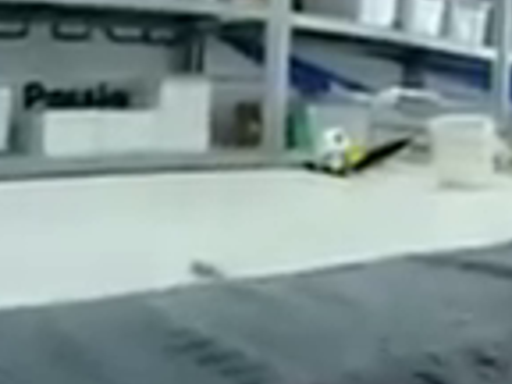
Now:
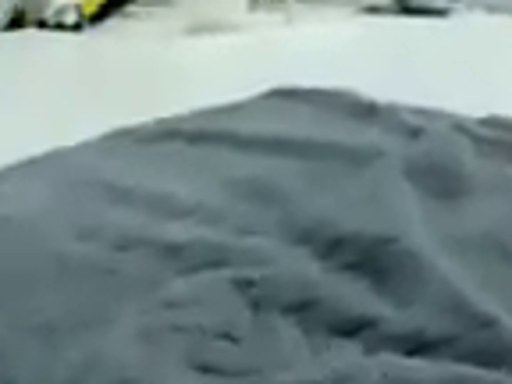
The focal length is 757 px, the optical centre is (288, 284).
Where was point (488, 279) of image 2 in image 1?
out of view
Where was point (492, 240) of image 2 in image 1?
out of view
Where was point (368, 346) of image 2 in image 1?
out of view
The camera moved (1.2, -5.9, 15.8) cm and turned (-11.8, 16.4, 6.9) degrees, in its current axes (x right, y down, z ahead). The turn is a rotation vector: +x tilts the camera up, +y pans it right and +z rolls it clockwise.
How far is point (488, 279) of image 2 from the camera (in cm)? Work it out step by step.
Match in image 1: out of view, so can't triangulate
Estimated depth ~ 25.4 cm
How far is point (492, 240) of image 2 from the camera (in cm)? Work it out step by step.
Match in image 1: out of view, so can't triangulate
Estimated depth ~ 28.6 cm
